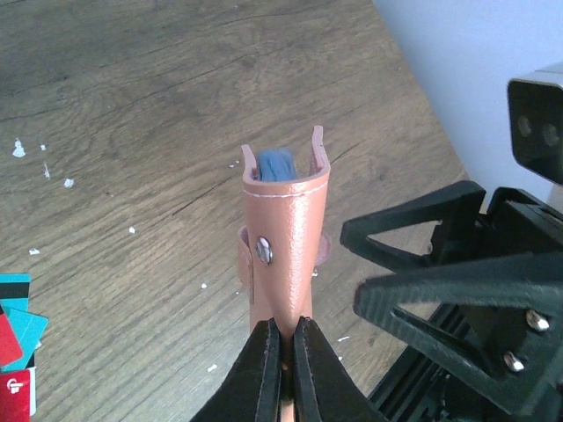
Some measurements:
- If I'm looking through this camera, how far away is the card holder located at <286, 233>? Measure in cm.
- 7.5 cm.
- From where the camera stands, is the surface at <336, 76> or the surface at <67, 276> closer?
- The surface at <67, 276>.
- Depth estimate for the surface at <182, 81>, please. Measure in cm.
- 35.9 cm.
